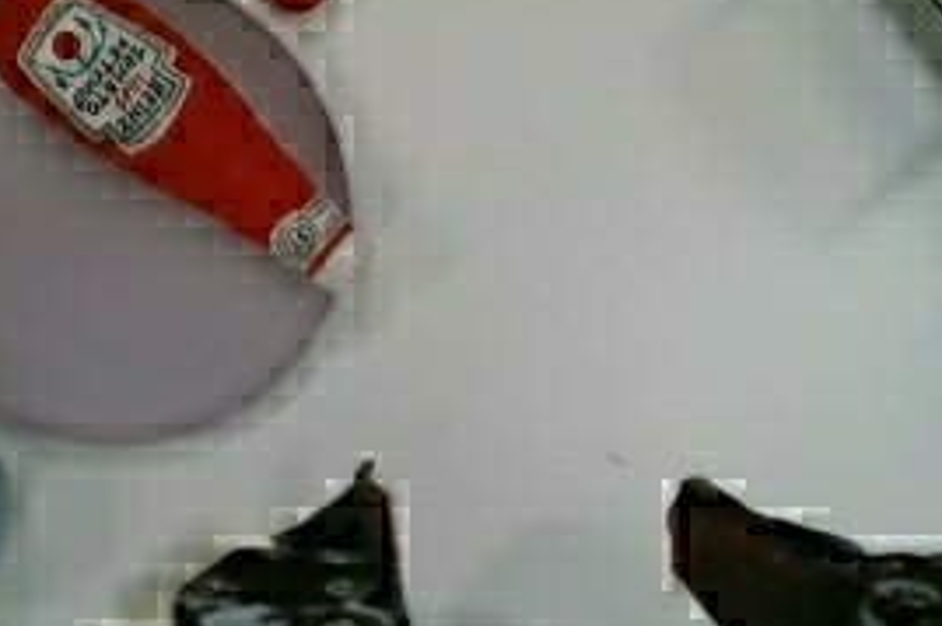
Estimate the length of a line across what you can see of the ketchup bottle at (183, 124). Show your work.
Actual size ≈ 6.5 cm
Endpoints: (144, 180), (220, 74)
Apparent size = sqrt((220 - 144)^2 + (180 - 74)^2) = 130 px
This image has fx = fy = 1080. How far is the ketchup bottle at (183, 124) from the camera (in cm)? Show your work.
Depth = focal length * actual size / apparent size = 1080 * 6.5 / 130 = 54.0 cm
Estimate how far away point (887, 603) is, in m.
0.123
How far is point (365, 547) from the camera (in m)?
0.132
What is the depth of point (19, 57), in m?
0.538
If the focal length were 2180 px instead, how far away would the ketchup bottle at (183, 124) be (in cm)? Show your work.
Depth = focal length * actual size / apparent size = 2180 * 6.5 / 130 = 109.0 cm
